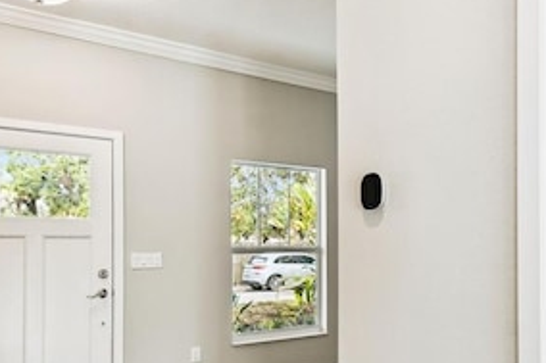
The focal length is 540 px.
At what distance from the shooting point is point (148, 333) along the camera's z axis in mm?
4282

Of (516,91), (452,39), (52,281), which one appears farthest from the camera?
(52,281)

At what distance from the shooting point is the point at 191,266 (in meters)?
4.49

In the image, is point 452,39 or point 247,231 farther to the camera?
point 247,231

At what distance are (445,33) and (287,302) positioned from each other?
13.0 feet

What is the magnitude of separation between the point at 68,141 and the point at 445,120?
345cm

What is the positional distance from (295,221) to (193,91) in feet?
4.51

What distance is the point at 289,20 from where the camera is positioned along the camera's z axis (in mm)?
3929

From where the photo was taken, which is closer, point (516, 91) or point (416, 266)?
point (516, 91)

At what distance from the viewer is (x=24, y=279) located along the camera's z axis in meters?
4.00

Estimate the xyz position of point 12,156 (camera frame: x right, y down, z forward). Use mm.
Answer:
(-1611, -125, 4104)

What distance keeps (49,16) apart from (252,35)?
4.27 ft

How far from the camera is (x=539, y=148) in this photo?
946mm

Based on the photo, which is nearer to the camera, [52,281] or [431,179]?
[431,179]

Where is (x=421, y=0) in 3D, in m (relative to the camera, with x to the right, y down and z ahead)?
(0.37, -0.44, 1.33)

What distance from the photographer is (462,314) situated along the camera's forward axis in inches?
43.6

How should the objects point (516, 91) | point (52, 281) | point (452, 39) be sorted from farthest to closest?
point (52, 281) > point (452, 39) > point (516, 91)

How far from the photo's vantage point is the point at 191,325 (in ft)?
14.5

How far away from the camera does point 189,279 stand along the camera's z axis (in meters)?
4.48

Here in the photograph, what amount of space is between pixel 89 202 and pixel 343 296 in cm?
299

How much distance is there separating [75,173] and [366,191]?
316cm

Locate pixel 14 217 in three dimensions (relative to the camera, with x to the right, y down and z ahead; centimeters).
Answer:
(-159, 27, 403)

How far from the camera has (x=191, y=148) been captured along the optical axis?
4.60 meters
